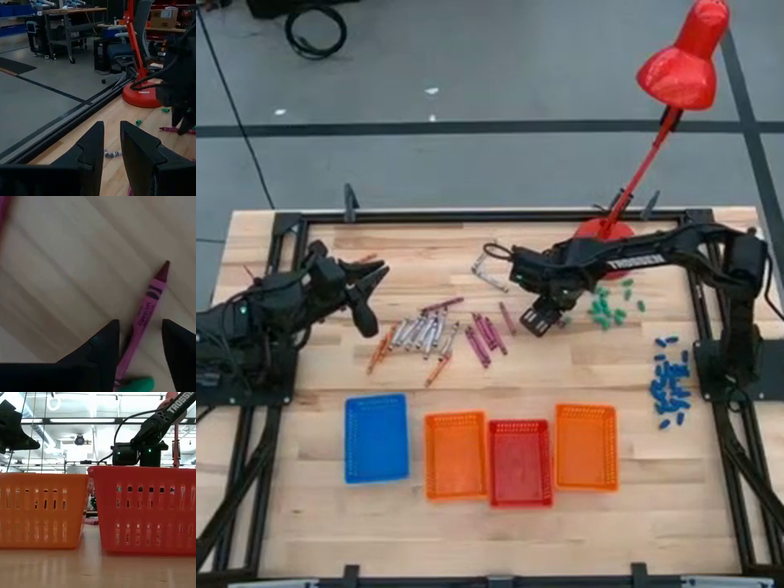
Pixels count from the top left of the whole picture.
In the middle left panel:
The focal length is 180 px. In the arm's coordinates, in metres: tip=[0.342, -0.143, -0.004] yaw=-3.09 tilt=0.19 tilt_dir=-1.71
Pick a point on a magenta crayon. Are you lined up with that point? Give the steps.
Magenta crayon: pixel (145, 313)
Where the gripper would land: (142, 324)
Error right in the image ~ 0.000 m
Error up in the image ~ 0.008 m
Image right, in the arm's axes = (cos(yaw), sin(yaw)) = (cos(-3.09), sin(-3.09)) = (-0.999, -0.052)
Image up, in the arm's axes = (-sin(yaw), cos(yaw)) = (0.052, -0.999)
Move = error right * image right + error up * image up = 0.000 * (-0.999, -0.052) + 0.008 * (0.052, -0.999) = (0.000, -0.008) m
New position = tip + move = (0.342, -0.143) + (0.000, -0.008) = (0.342, -0.151) m
Distance to move = sqrt(0.000**2 + (-0.008)**2) = 0.008 m
Lined up (within 0.02 m)? 0.008 < 0.02, so yes
